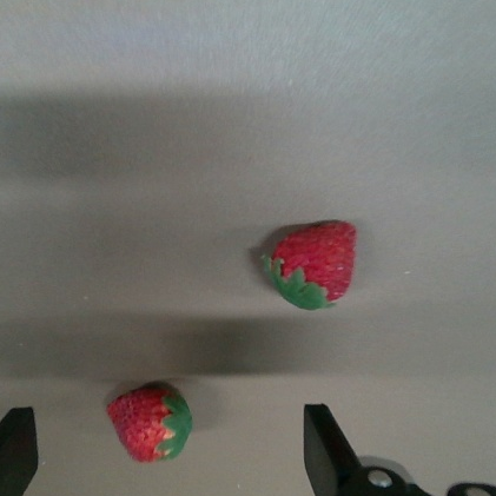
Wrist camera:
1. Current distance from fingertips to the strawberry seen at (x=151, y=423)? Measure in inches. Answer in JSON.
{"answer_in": 1.3}
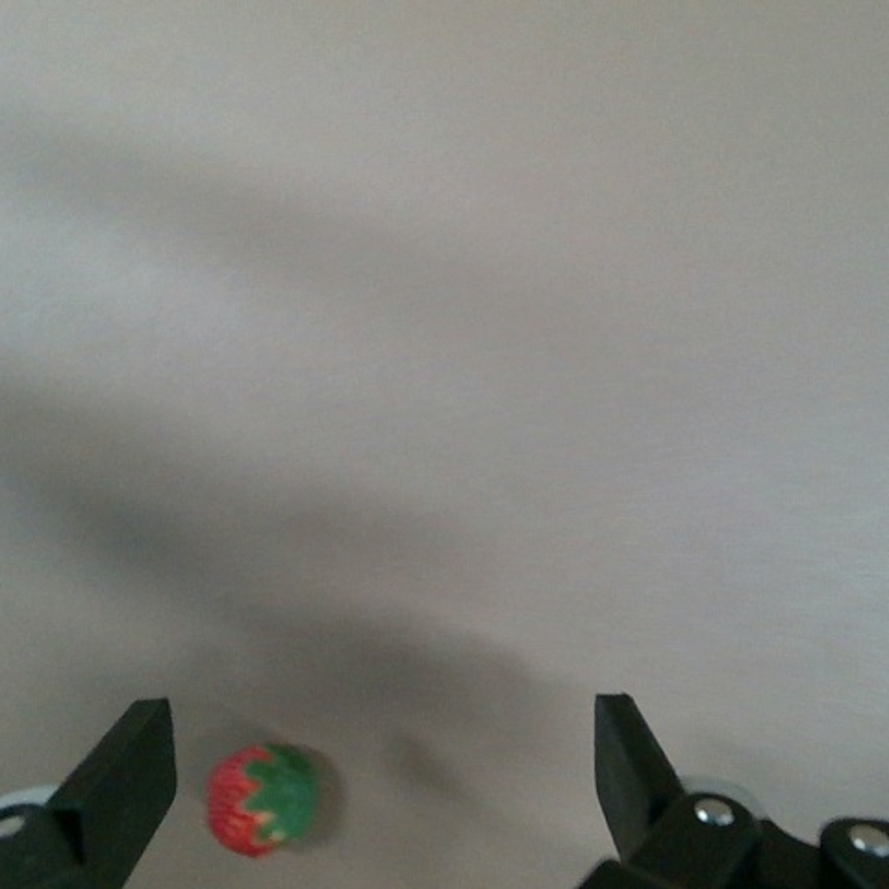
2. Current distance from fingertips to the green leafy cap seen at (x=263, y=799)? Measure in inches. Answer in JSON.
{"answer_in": 3.1}
